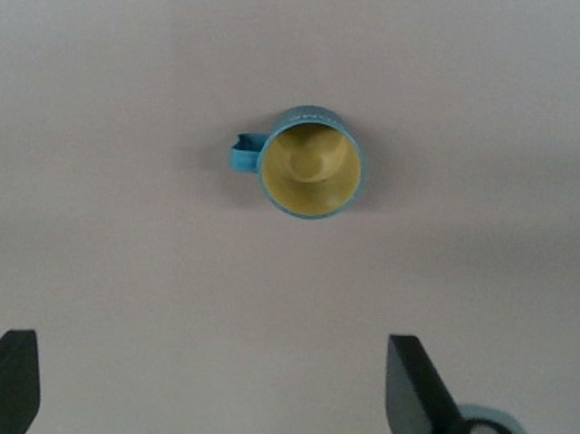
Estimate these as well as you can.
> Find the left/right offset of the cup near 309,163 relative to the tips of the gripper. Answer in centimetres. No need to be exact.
right: 6
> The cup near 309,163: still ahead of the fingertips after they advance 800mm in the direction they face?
No
